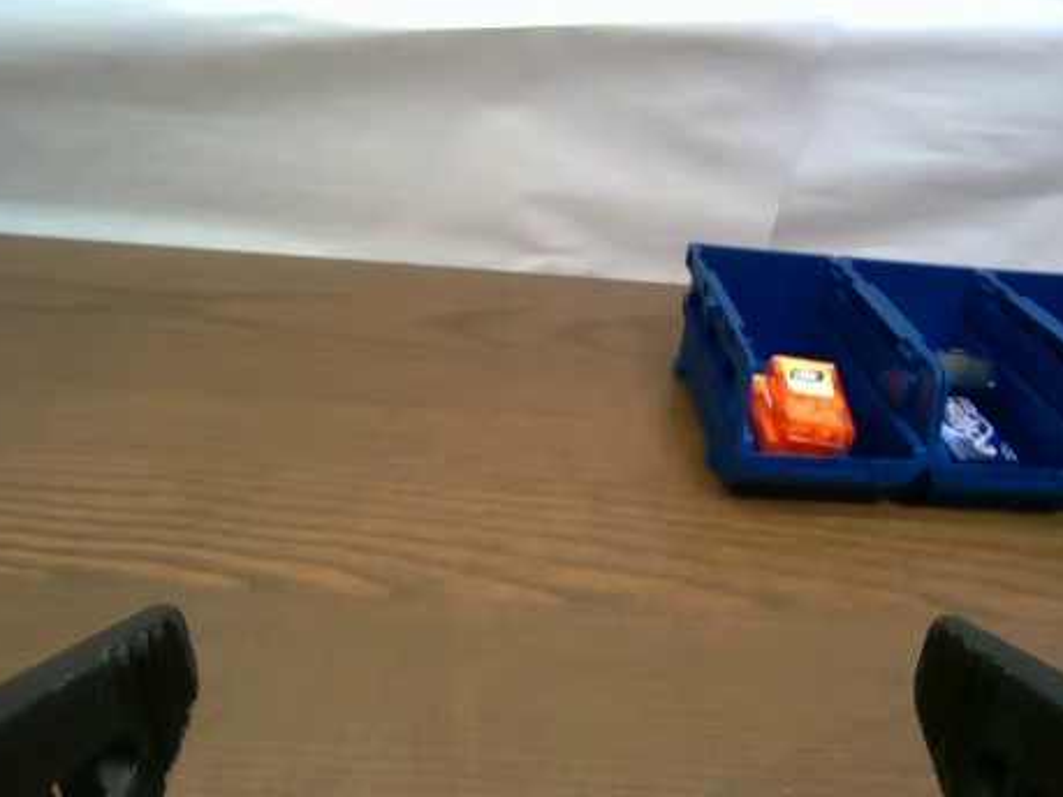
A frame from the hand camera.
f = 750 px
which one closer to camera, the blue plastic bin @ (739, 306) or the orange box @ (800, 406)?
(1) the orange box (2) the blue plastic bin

(1)

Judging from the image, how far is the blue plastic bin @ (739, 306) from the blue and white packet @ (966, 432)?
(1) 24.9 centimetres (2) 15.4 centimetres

(2)

